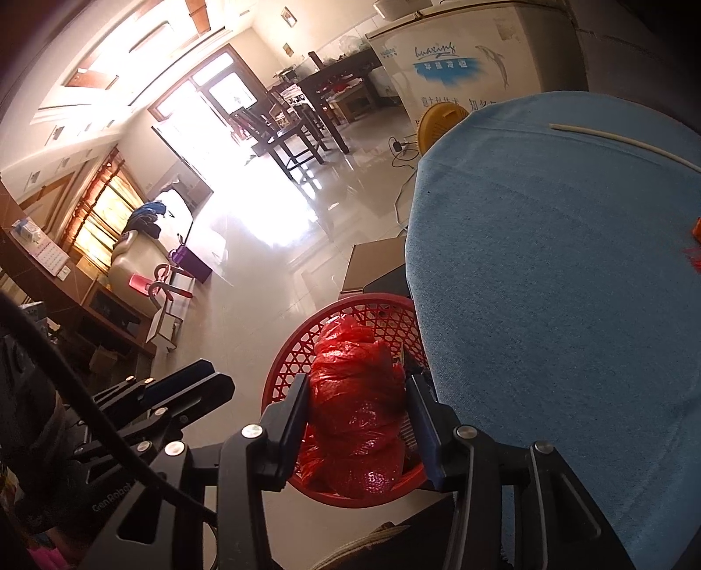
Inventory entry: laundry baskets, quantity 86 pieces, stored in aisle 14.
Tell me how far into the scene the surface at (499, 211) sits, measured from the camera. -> about 21.3 cm
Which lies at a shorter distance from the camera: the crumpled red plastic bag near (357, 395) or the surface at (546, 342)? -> the crumpled red plastic bag near (357, 395)
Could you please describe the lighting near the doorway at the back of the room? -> The light there is very bright and overexposed, with a strong glare on the floor.
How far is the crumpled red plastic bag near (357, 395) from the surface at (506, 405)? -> about 9.8 cm
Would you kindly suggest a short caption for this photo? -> Gripper holding red plastic over a basket
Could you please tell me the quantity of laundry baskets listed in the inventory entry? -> The entry lists 86 pieces.
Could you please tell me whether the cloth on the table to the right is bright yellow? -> No, it isn't.
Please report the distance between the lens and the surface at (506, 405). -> about 13.4 cm
